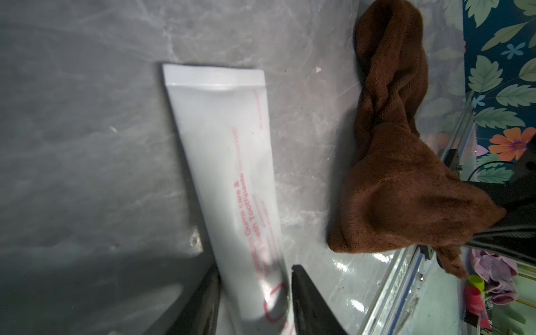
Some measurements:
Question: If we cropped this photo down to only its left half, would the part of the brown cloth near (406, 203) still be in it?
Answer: no

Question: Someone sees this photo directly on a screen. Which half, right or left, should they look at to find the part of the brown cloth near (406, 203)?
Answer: right

